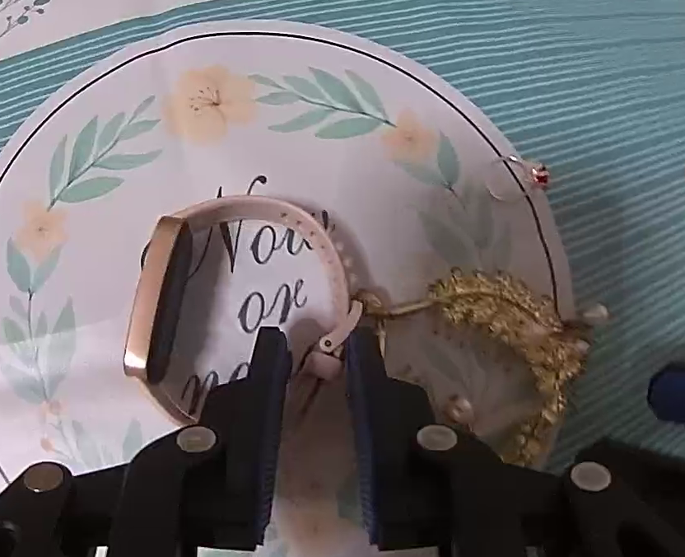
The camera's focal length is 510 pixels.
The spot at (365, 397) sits 9.8 centimetres from the camera.
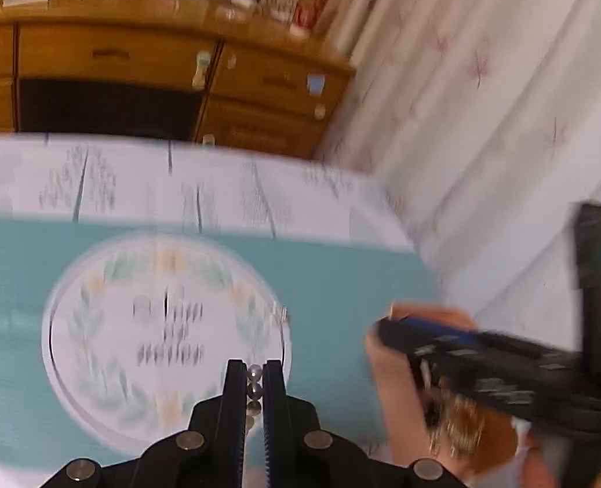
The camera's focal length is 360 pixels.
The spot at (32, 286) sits 23.3 centimetres from the camera.
